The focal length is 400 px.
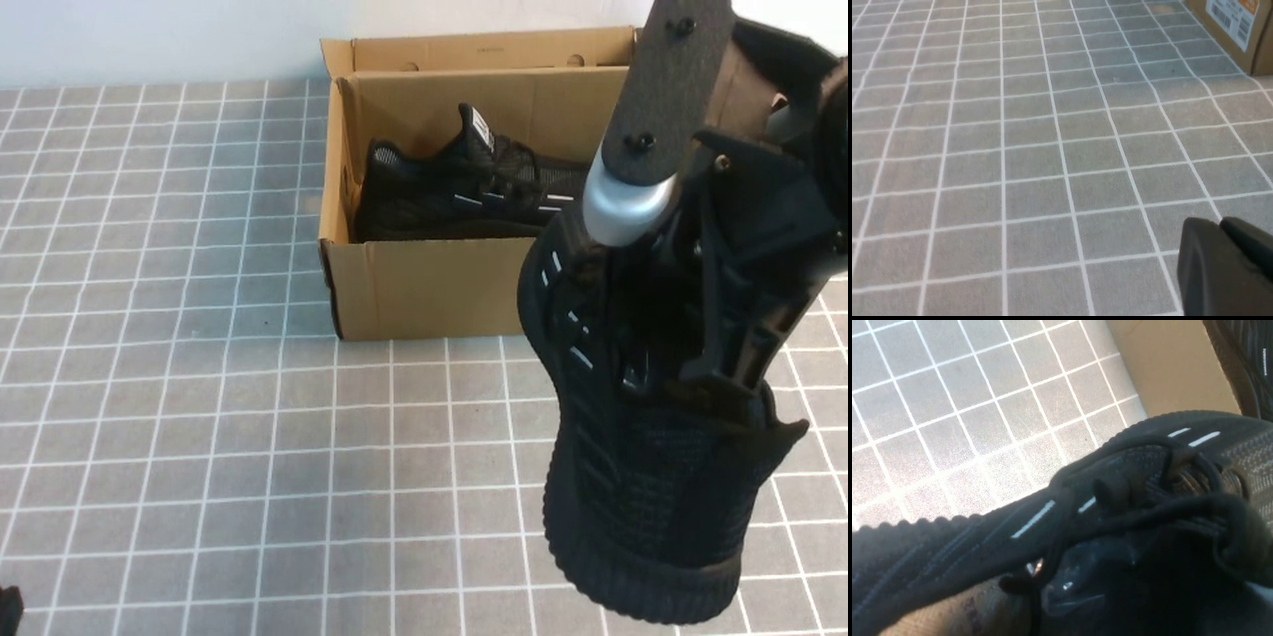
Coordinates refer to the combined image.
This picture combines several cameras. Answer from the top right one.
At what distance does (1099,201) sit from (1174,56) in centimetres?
22.4

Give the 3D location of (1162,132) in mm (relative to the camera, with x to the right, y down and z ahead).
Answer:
(86, -29, 335)

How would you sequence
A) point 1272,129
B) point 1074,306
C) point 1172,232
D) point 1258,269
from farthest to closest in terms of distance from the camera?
point 1272,129 > point 1172,232 > point 1074,306 > point 1258,269

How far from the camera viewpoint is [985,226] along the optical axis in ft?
0.890

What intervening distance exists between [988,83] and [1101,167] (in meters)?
0.166

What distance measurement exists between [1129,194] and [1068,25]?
0.290 m

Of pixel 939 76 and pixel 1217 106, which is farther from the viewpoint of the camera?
pixel 939 76

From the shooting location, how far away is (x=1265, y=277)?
0.258 feet

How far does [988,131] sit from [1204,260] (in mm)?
284

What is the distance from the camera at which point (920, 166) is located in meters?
0.319

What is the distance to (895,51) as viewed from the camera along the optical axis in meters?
0.468

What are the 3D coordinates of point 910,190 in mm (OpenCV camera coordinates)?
(-112, 17, 300)

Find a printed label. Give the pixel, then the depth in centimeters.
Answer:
(1234,27), 40.2 centimeters

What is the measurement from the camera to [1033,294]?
0.232 metres

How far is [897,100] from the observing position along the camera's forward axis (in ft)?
1.286

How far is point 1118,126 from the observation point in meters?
0.344

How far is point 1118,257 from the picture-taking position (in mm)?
248

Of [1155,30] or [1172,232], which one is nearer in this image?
[1172,232]
